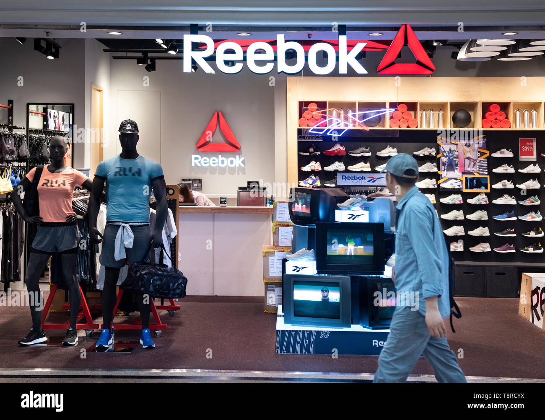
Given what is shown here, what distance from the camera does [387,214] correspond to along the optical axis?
4.42 meters

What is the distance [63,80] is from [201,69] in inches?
113

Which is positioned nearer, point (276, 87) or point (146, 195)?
point (146, 195)

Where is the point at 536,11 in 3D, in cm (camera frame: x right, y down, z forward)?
(244, -184, 446)

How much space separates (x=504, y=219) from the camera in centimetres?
729

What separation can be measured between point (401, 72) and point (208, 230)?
3079mm

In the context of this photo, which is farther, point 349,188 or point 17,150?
point 349,188

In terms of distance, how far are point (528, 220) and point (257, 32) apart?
5163 millimetres

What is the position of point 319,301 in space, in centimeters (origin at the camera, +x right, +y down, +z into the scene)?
(40, 79, 415)

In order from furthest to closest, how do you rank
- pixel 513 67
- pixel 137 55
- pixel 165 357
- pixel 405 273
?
1. pixel 137 55
2. pixel 513 67
3. pixel 165 357
4. pixel 405 273

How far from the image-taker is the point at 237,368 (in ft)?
12.3

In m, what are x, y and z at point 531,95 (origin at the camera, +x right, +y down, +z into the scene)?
(3.76, -1.66, 7.01)

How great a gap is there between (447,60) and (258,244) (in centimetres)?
445

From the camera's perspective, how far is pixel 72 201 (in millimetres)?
4730

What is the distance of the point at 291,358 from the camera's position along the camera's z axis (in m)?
4.01

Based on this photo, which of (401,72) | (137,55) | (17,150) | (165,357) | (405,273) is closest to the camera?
(405,273)

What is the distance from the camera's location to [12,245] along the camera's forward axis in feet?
20.0

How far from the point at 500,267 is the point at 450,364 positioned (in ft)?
16.0

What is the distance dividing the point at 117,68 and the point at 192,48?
219 inches

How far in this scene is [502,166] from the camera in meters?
7.25

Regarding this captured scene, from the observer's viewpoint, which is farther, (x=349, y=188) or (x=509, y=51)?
(x=349, y=188)

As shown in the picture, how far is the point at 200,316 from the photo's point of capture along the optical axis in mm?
5426

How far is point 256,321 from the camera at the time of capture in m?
5.21
